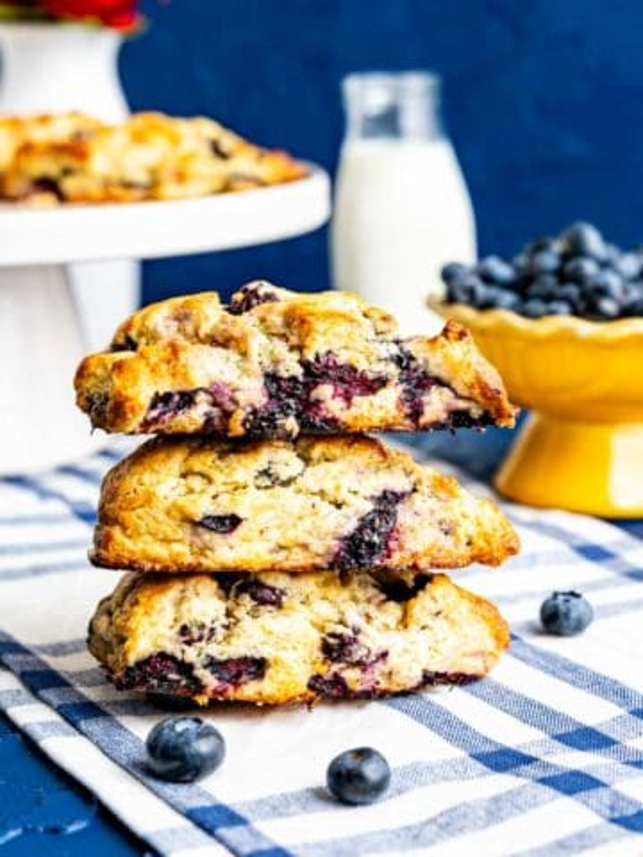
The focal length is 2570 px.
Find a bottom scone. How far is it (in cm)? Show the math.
Location: (293, 636)
Endpoints: (90, 636), (508, 632)
Size in the image = √((508 − 90)² + (636 − 632)²) = 418 px
Physical size ≈ 9.5 cm
Depth = focal length × physical size ÷ size in the image = 2570 × 9.5 ÷ 418 = 58.4 cm
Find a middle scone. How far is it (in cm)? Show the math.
Location: (292, 511)
Endpoints: (102, 504), (506, 518)
Size in the image = √((506 − 102)² + (518 − 504)²) = 404 px
Physical size ≈ 9.1 cm
Depth = focal length × physical size ÷ size in the image = 2570 × 9.1 ÷ 404 = 57.9 cm
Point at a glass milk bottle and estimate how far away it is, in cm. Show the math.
Location: (399, 197)
Endpoints: (392, 74), (404, 332)
Size in the image = √((404 − 392)² + (332 − 74)²) = 258 px
Physical size ≈ 9.8 cm
Depth = focal length × physical size ÷ size in the image = 2570 × 9.8 ÷ 258 = 97.6 cm
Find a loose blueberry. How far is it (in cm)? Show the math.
Location: (184, 748)
Endpoints: (147, 750), (224, 747)
Size in the image = √((224 − 147)² + (750 − 747)²) = 77 px
Physical size ≈ 1.6 cm
Depth = focal length × physical size ÷ size in the image = 2570 × 1.6 ÷ 77 = 53.4 cm
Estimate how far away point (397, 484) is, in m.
0.585
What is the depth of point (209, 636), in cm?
57.5
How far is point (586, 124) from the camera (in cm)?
109.0
